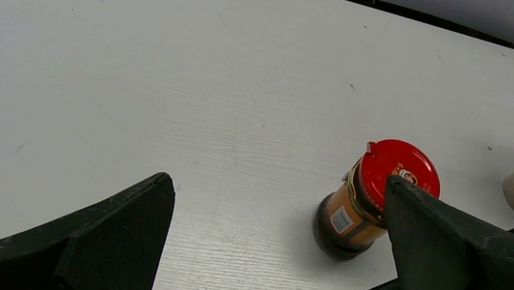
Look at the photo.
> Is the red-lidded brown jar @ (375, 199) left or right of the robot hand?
right
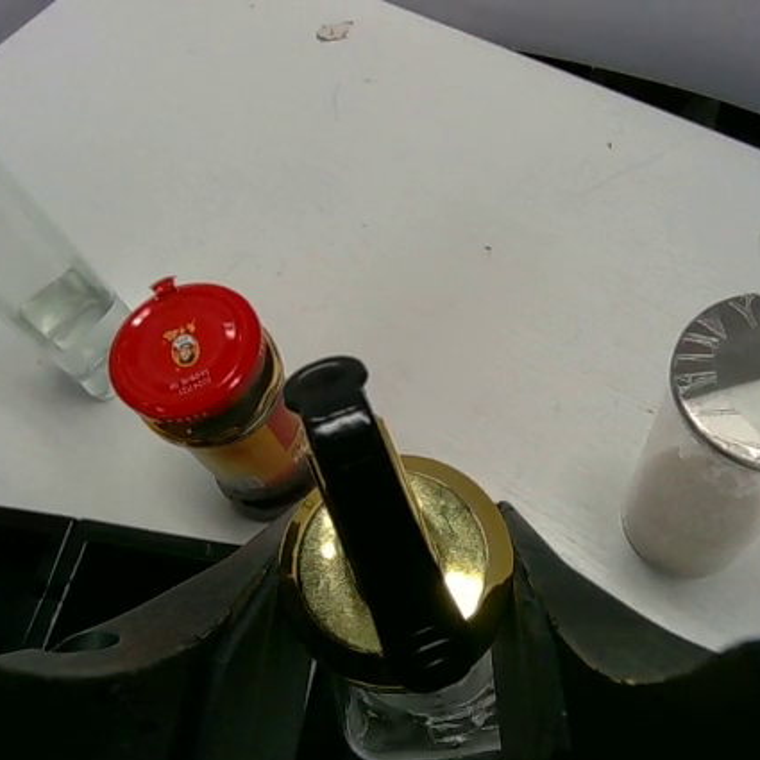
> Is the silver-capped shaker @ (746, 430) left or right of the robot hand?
right
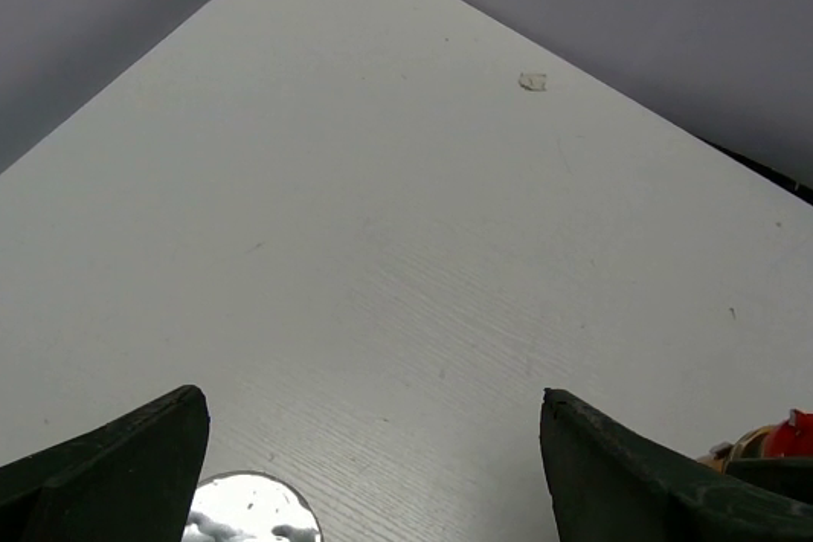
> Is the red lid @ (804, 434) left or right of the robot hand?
right
